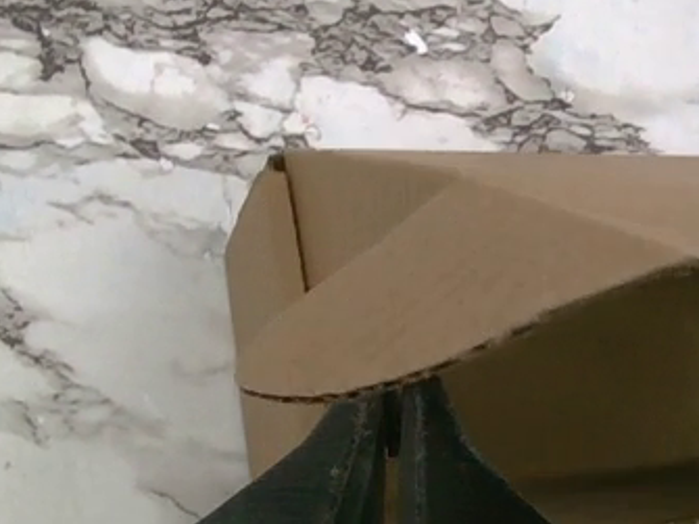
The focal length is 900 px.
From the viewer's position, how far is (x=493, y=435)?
26.0 centimetres

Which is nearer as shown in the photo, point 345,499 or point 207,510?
point 345,499

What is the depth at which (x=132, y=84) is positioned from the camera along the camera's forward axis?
0.252 m

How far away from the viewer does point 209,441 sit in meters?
0.227

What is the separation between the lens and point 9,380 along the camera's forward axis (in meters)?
0.218

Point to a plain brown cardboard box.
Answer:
(635,245)

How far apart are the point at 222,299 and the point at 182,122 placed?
5.1 cm

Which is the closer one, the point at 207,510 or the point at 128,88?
the point at 207,510

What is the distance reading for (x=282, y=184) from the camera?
0.659 feet

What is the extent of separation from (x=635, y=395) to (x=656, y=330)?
0.074 ft

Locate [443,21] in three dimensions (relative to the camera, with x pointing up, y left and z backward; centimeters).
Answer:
(7.8, -3.1, -29.3)

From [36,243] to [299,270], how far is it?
0.075 meters

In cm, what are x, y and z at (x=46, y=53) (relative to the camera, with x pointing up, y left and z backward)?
(5.5, 7.9, -24.8)

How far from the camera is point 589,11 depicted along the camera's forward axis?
12.43 inches

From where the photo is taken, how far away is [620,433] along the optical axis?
0.273m

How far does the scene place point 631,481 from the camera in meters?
0.266

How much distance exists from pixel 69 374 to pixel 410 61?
138mm

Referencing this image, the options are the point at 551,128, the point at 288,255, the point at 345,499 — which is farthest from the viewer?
the point at 551,128
